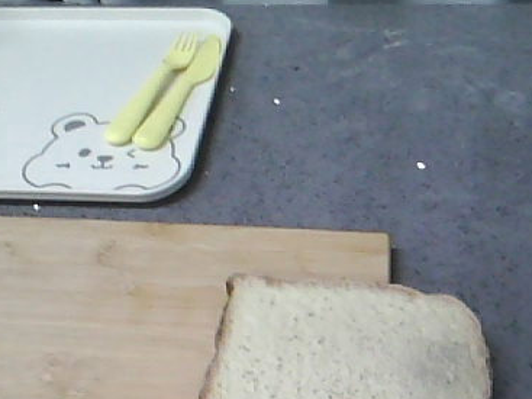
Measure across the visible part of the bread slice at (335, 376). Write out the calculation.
Actual size ≈ 13.5 cm
Edge pixels: (209, 369), (490, 386)
Size in the image = √((490 - 209)² + (386 - 369)²) = 282 px
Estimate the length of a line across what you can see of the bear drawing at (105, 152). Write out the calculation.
Actual size ≈ 10.5 cm
Edge pixels: (42, 149), (177, 157)
Size in the image = √((177 - 42)² + (157 - 149)²) = 135 px
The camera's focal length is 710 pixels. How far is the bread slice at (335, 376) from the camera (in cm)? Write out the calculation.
Depth = focal length · actual size / size in the image = 710 · 13.5 / 282 = 34.0 cm
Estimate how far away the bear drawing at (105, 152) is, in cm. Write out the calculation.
Depth = focal length · actual size / size in the image = 710 · 10.5 / 135 = 55.2 cm
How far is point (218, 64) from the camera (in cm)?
60.4
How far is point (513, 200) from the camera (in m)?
0.478
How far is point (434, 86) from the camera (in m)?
0.582
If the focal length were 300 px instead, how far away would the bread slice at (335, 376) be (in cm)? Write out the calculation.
Depth = focal length · actual size / size in the image = 300 · 13.5 / 282 = 14.4 cm
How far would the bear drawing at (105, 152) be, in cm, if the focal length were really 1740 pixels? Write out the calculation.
Depth = focal length · actual size / size in the image = 1740 · 10.5 / 135 = 135.3 cm
